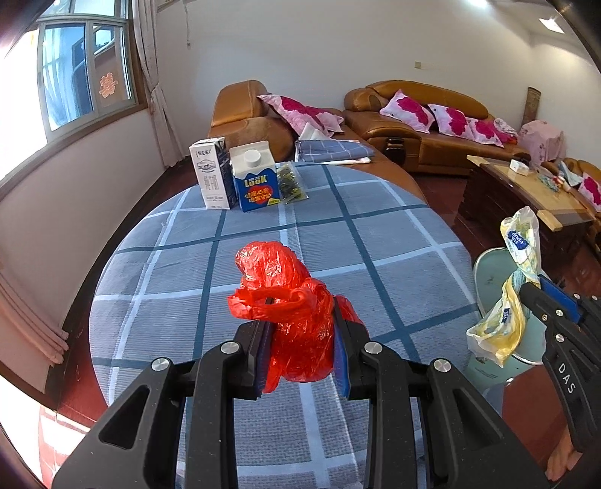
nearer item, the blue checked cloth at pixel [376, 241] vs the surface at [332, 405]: surface at [332, 405]
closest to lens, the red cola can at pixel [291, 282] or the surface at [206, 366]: Red cola can not found.
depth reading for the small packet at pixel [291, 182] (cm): 43.8
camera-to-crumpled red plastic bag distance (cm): 10.2
